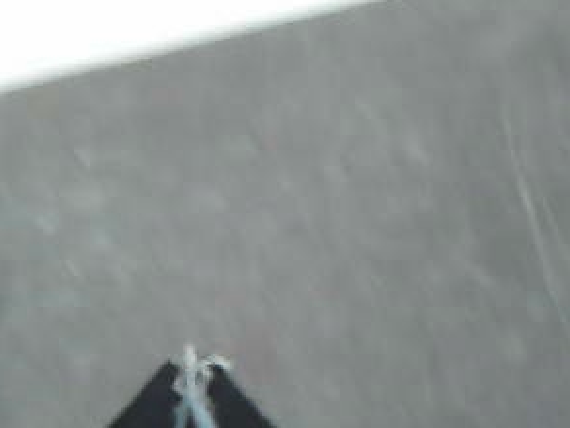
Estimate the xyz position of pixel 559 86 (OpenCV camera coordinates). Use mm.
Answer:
(162, -76, 543)

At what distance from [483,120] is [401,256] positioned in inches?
5.48

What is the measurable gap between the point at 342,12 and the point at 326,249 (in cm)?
35.2

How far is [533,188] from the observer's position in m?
0.456

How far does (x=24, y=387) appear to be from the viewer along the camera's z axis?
0.396 metres

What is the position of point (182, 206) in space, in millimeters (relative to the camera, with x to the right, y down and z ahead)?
(-60, -5, 513)

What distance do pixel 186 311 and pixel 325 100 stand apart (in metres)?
0.228

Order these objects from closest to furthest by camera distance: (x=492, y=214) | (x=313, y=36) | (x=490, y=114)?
(x=492, y=214) < (x=490, y=114) < (x=313, y=36)

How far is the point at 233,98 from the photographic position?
2.086 ft

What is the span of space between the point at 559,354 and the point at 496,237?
8.6cm

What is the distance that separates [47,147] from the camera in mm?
627

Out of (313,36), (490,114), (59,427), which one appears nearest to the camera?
(59,427)

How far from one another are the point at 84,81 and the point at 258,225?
1.052 ft

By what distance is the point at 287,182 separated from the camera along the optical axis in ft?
1.683

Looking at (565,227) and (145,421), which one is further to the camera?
(565,227)

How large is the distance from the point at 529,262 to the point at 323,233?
10.4 centimetres

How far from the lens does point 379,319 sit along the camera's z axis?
39.0 cm

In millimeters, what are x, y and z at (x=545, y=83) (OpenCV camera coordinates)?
(157, -79, 552)

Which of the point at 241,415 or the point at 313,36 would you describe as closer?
the point at 241,415

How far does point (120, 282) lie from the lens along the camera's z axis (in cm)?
45.7

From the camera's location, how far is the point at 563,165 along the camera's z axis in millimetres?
469

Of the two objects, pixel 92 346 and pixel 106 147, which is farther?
pixel 106 147

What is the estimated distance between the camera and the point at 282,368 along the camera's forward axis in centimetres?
37.6
